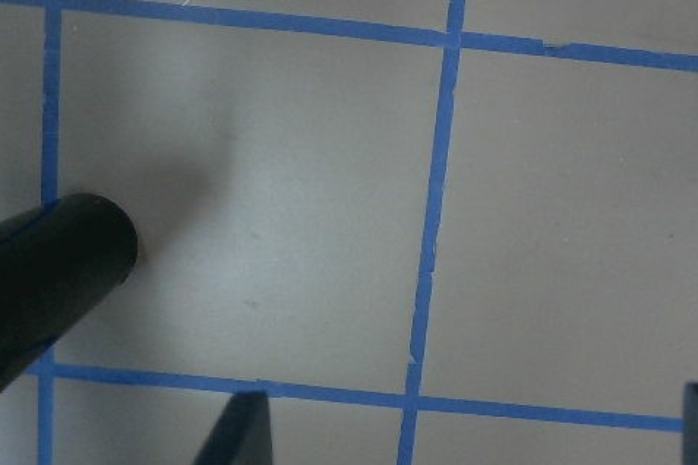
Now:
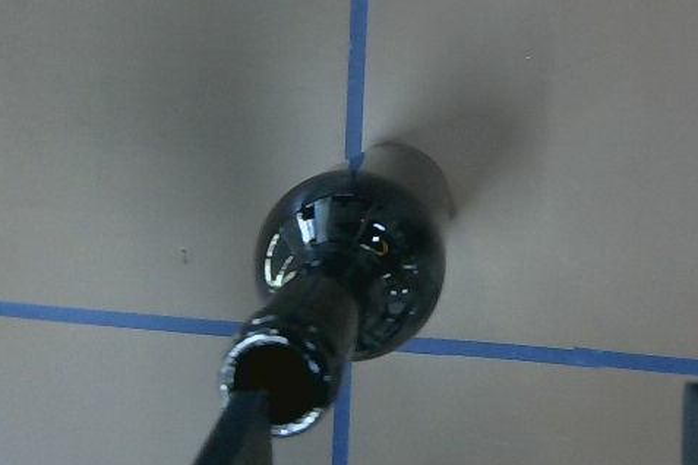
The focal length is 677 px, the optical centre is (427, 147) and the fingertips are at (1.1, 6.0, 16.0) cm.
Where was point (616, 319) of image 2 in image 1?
[294, 355]
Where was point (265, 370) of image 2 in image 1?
out of view
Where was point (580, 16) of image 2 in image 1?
[259, 83]
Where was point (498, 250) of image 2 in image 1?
[186, 292]
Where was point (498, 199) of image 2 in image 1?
[186, 246]
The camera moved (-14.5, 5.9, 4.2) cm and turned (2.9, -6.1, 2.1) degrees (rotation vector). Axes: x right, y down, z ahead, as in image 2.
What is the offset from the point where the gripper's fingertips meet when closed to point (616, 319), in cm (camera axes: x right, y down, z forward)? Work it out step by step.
Match in image 1: (294, 355)
Lens distortion: small
Without the rotation = (294, 355) rotated by (-2.9, 6.1, -2.1) degrees = (374, 393)
Disparity in x = 374 - 616 = -242 px
Pixels from centre = 374 - 427 = -53 px
Depth = (focal length × move right - pixels from centre × move ahead) / disparity = (677 × (-14.5) - (-53) × 4.2) / (-242) = (-9816.5 - (-222.6)) / (-242) = -9593.9 / (-242) = 39.6 cm
Right of the camera = (x - centre x) × depth / focal length = (616 - 427) × 39.6 / 677 = 11.1 cm
Down from the camera = (y - centre y) × depth / focal length = (319 - 147) × 39.6 / 677 = 10.1 cm
From the fingertips = (right, down, depth) - fingertips = (11.1, 10.1, 39.6) - (1.1, 6.0, 16.0) = (10.0, 4.1, 23.6) cm
Between the fingers? no
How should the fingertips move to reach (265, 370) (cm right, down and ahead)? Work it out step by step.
Match in image 1: out of view, so can't triangulate
Depth ≈ 15.6 cm
Right of the camera = (x - centre x) × depth / focal length = (265 - 427) × 15.6 / 677 = -3.7 cm
Down from the camera = (y - centre y) × depth / focal length = (370 - 147) × 15.6 / 677 = 5.1 cm
From the fingertips = (right, down, depth) - fingertips = (-3.7, 5.1, 15.6) - (1.1, 6.0, 16.0) = (-4.8, -0.9, -0.4) cm
Between the fingers? maybe
